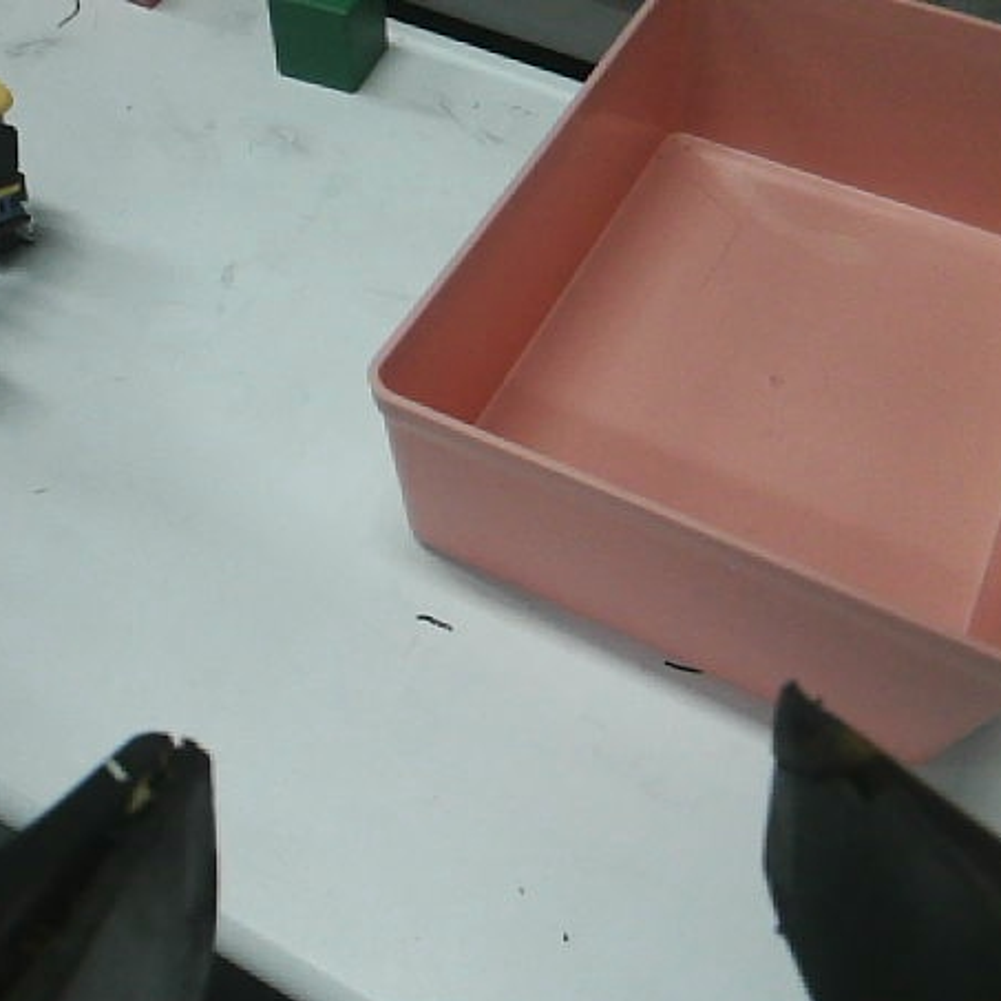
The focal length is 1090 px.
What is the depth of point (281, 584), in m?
0.44
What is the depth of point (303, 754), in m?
0.40
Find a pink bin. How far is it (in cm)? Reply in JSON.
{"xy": [770, 385], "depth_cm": 49.6}
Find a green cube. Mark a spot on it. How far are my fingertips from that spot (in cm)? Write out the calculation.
Where the fingertips would meet: pixel (489, 803), depth ≈ 11.7 cm
Green cube: pixel (328, 43), depth ≈ 59.6 cm
Forward = object depth - fingertip depth = 59.6 - 11.7 = 47.9 cm
Right of the fingertips ≈ -7.6 cm
Down from the fingertips ≈ -28.3 cm
Straight-line distance = √(forward² + right² + down²) = √(47.9² + (-7.6)² + (-28.3)²) = 56.2 cm
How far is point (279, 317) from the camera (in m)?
0.52
